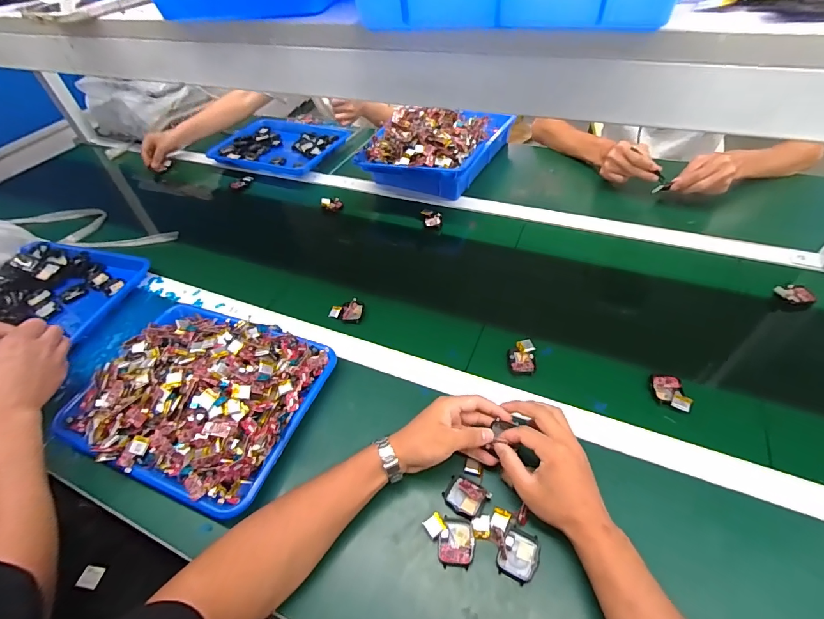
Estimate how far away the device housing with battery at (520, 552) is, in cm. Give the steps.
Endpoints: (529, 534), (507, 576)
Physical span: about 4.9 cm
Apparent span = sqrt((529 - 507)^2 + (576 - 534)^2) = 47 px
Focal length: about 390 px
Depth = focal length * physical span / apparent span = 390 * 4.9 / 47 = 40.7 cm
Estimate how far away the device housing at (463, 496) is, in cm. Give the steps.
Endpoints: (444, 491), (480, 514)
Physical span: about 4.9 cm
Apparent span = sqrt((480 - 444)^2 + (514 - 491)^2) = 43 px
Depth = focal length * physical span / apparent span = 390 * 4.9 / 43 = 44.4 cm
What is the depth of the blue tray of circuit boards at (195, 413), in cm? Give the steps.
Endpoints: (94, 372), (276, 464)
Physical span: about 28.6 cm
Apparent span = sqrt((276 - 94)^2 + (464 - 372)^2) = 204 px
Depth = focal length * physical span / apparent span = 390 * 28.6 / 204 = 54.7 cm
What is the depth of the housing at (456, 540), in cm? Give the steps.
Endpoints: (456, 518), (456, 566)
Physical span: about 5.3 cm
Apparent span = 566 - 518 = 48 px
Depth = focal length * physical span / apparent span = 390 * 5.3 / 48 = 43.1 cm
